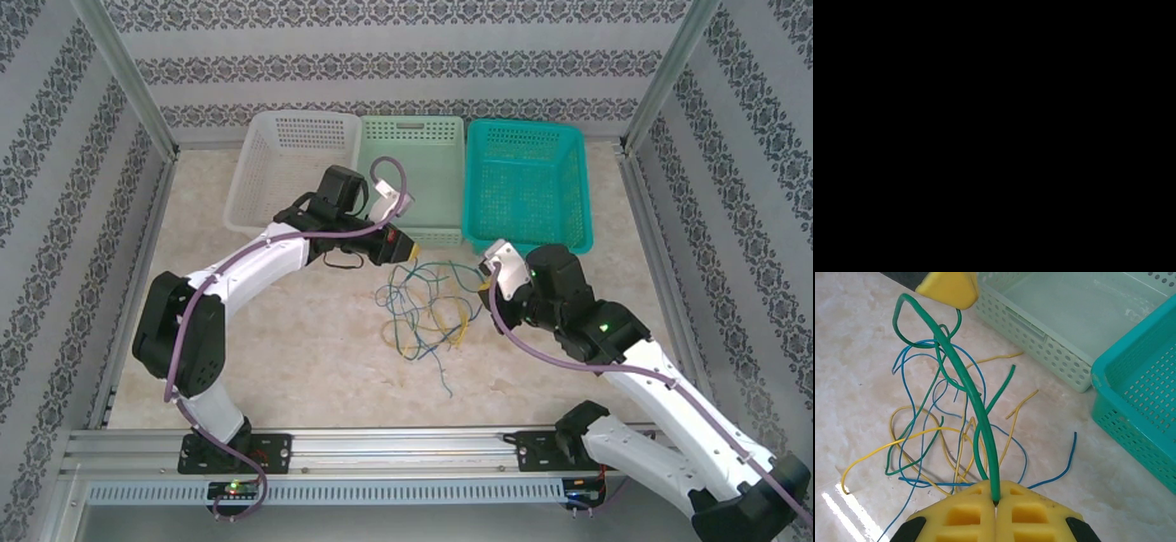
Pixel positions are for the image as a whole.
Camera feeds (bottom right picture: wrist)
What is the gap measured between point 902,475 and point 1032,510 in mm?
249

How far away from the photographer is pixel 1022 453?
296 millimetres

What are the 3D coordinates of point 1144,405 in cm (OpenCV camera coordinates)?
(22.3, -0.6, 33.0)

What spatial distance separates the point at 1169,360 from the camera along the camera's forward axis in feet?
1.209

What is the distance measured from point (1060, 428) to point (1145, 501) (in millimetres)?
137

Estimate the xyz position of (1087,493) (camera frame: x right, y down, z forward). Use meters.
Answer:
(0.115, 0.106, 0.278)

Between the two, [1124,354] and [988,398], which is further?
[988,398]

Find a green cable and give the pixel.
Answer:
(965, 379)

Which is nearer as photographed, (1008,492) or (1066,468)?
(1008,492)

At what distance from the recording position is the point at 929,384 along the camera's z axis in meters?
0.335

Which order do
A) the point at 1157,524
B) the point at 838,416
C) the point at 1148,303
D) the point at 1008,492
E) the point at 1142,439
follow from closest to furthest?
the point at 1008,492
the point at 1142,439
the point at 1157,524
the point at 838,416
the point at 1148,303

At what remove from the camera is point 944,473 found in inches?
11.07

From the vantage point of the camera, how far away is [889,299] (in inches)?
16.06

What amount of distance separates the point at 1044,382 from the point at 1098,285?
0.262 metres

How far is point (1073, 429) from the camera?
0.313 meters

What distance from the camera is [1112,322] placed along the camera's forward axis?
399 mm

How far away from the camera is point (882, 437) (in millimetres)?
298

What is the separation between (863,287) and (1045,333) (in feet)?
1.215
